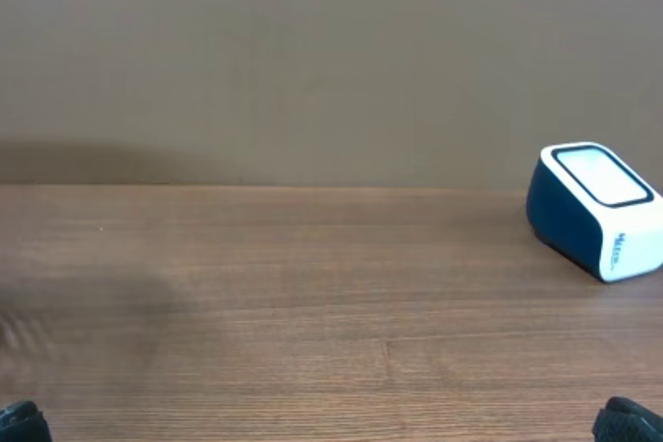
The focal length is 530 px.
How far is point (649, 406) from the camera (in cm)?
33.8
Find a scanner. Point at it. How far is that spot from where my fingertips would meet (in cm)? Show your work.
Where the fingertips would meet: at (319, 430), depth ≈ 9.5 cm
Scanner: at (600, 211), depth ≈ 45.0 cm
Ahead = object depth − fingertip depth = 45.0 − 9.5 = 35.5 cm
Right of the fingertips ≈ 23.6 cm
Down from the fingertips ≈ -6.1 cm
Distance = √(ahead² + right² + down²) = √(35.5² + 23.6² + (-6.1)²) = 43.1 cm
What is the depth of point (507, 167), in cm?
64.1
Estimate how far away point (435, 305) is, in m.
0.43
